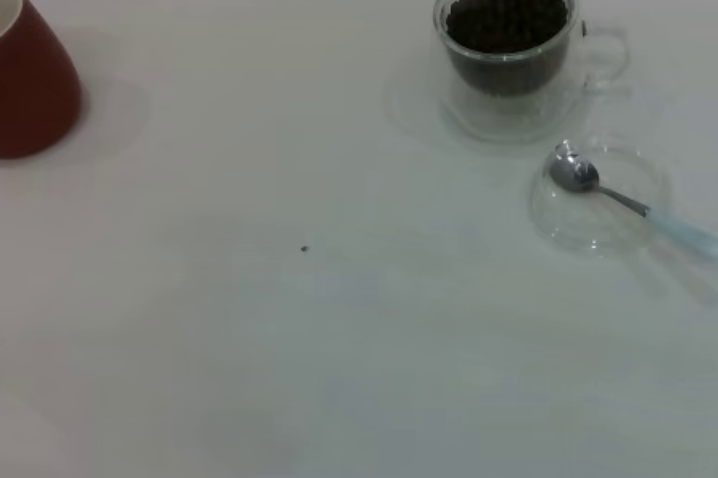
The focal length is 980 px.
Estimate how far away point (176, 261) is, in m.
0.596
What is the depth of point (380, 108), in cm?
64.9
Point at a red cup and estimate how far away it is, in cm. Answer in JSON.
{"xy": [21, 76], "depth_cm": 60.2}
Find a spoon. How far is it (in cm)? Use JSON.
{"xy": [572, 173], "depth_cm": 59.6}
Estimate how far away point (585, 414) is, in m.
0.517
